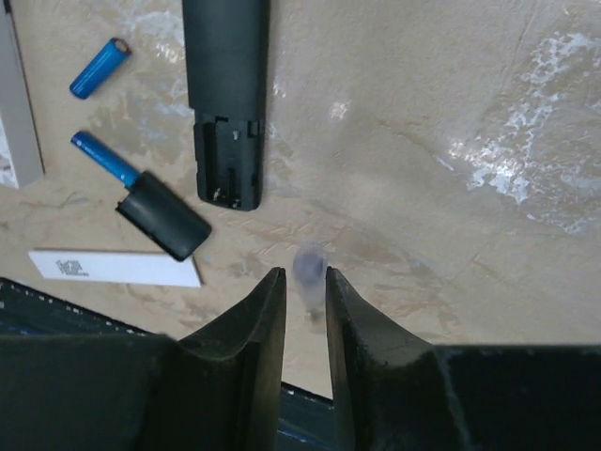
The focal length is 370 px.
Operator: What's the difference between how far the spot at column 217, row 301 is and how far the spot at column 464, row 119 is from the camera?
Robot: 0.110 metres.
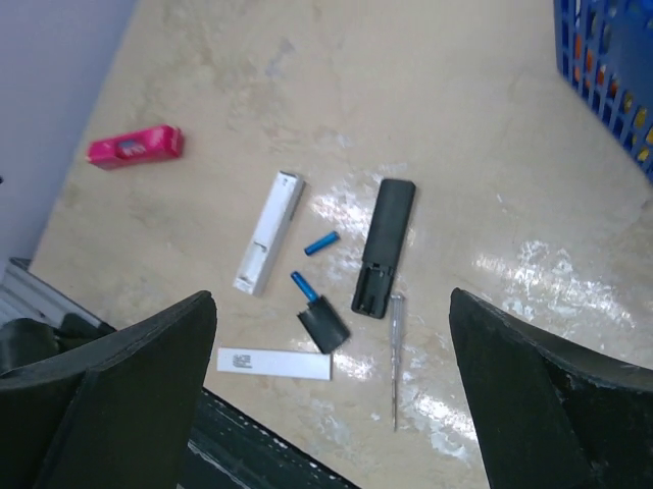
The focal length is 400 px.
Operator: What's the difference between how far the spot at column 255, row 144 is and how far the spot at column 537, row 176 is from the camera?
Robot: 0.144 metres.
